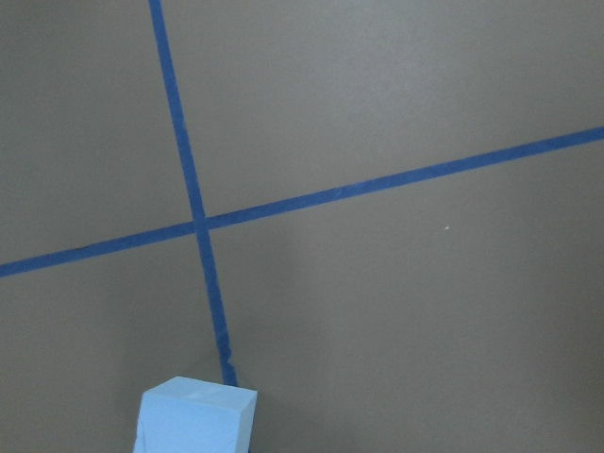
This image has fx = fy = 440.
**depth from camera for pixel (276,406)
Round it. Say it as you would aloud.**
Thirty-one centimetres.

**How far does the camera sit from pixel (4,226)? Round it. Say it as you would aloud.**
Thirty-four centimetres.

**How far from pixel (4,226) is pixel (514,115)? Round it. Say it as you would aloud.**
Forty-one centimetres.

**How far away does pixel (527,153) sit from the point where this was shot? Round it. Say it as you would aloud.**
Thirty-three centimetres.

**Is pixel (514,115) at less than 50 centimetres from the camera?**
Yes.

**pixel (143,152) further than 48 centimetres from cam**
No.

